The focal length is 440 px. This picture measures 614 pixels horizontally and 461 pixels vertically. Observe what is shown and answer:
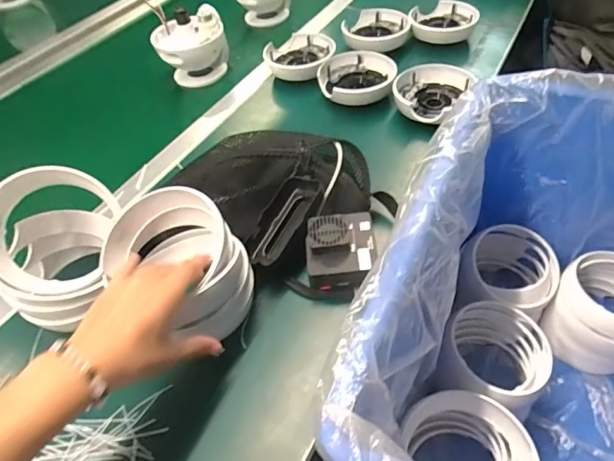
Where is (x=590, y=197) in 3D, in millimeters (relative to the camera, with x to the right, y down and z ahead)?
(318, -36, 477)

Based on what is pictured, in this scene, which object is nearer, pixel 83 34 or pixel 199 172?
pixel 199 172

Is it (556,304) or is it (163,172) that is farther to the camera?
(163,172)

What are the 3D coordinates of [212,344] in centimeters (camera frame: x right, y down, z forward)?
(-7.8, 9.5, 37.5)

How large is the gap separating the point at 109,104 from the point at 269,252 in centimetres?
79.6

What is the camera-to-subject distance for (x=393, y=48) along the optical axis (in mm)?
786

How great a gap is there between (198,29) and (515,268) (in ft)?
2.183

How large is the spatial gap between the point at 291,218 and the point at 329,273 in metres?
0.094

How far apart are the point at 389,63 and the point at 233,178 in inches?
13.06

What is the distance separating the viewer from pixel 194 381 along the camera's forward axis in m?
0.406

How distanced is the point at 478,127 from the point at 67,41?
978 millimetres

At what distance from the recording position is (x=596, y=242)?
51.7 centimetres

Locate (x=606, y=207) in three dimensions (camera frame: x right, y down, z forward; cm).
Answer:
(33.3, -2.6, 47.4)

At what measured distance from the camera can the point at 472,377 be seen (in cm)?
43.9

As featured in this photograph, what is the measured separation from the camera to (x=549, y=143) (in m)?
0.461

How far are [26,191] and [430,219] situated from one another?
38.4cm

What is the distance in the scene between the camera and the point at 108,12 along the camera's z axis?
1.092 m

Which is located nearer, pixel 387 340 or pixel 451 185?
pixel 387 340

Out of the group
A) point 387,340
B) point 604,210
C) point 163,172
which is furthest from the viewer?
point 163,172

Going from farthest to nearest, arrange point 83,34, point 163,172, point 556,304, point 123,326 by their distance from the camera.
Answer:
1. point 83,34
2. point 163,172
3. point 556,304
4. point 123,326

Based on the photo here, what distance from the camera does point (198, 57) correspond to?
0.782m

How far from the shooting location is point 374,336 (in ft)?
0.913

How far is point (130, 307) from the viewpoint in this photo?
32.4cm
